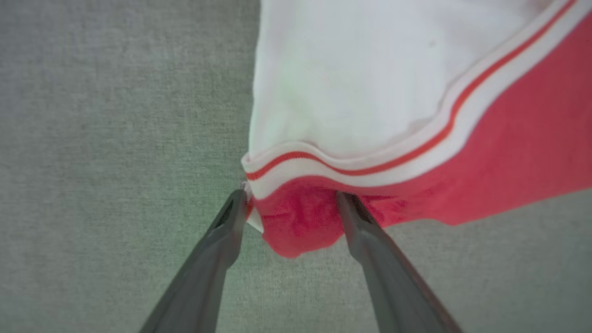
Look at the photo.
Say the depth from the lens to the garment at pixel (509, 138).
9.3 centimeters
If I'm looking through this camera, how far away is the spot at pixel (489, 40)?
8.5 centimeters
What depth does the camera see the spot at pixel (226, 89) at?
9.3 centimeters
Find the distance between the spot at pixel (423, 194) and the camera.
9.7 centimeters
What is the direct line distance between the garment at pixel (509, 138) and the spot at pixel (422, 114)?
4.1 centimeters
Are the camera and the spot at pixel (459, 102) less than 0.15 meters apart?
yes
